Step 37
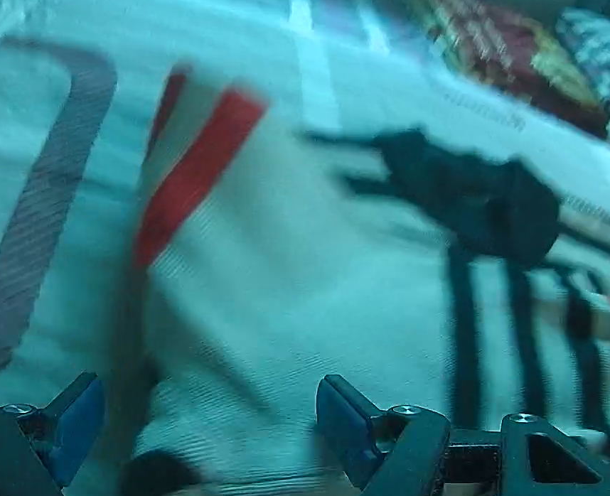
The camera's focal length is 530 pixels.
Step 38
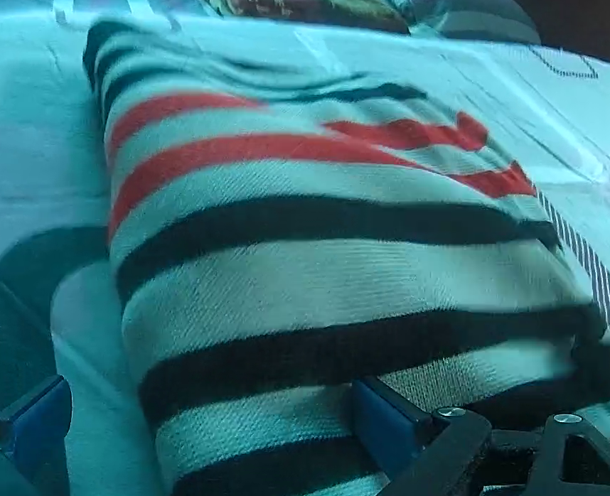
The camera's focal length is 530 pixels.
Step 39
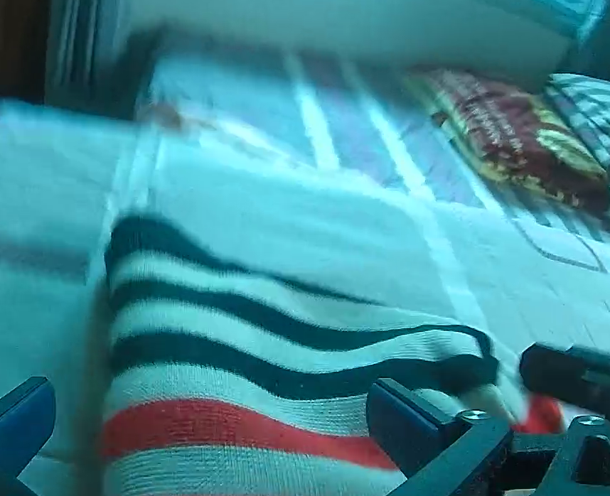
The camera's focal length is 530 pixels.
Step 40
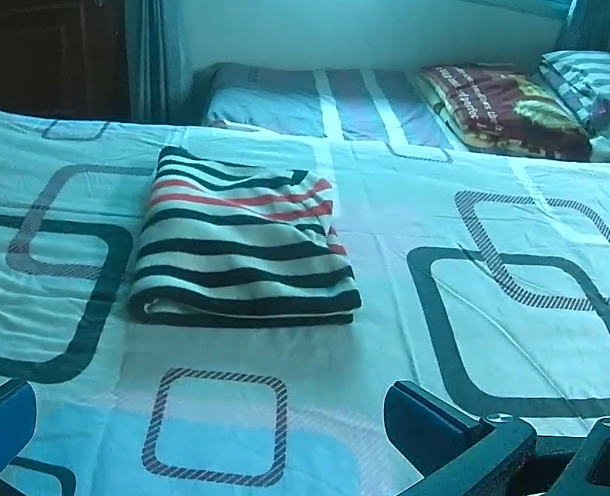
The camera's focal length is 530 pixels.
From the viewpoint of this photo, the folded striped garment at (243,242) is 0.523 m away.
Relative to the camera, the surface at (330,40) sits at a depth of 2.133 m.
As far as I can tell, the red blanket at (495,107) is 1.665 m from the camera.
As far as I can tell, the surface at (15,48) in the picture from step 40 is 1.991 m from the camera.
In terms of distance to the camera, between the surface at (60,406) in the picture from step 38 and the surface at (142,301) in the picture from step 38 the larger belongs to the surface at (142,301) in the picture from step 38.
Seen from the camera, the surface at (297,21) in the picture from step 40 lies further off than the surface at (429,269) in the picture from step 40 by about 1.507 m.
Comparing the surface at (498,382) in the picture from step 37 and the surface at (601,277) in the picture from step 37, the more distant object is the surface at (601,277) in the picture from step 37.
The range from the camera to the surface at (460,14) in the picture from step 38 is 1.377 m.
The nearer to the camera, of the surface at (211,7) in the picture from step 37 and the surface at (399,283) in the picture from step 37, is the surface at (399,283) in the picture from step 37.
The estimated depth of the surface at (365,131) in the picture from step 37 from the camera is 0.341 m.
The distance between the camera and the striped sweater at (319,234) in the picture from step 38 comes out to 0.164 m.
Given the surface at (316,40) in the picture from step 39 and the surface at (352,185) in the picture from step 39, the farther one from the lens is the surface at (316,40) in the picture from step 39.
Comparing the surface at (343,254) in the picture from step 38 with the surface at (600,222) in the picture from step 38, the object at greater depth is the surface at (600,222) in the picture from step 38.
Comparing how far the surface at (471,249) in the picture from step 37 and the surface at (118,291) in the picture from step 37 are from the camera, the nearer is the surface at (118,291) in the picture from step 37.
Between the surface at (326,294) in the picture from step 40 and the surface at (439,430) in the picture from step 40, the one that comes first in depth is the surface at (439,430) in the picture from step 40.
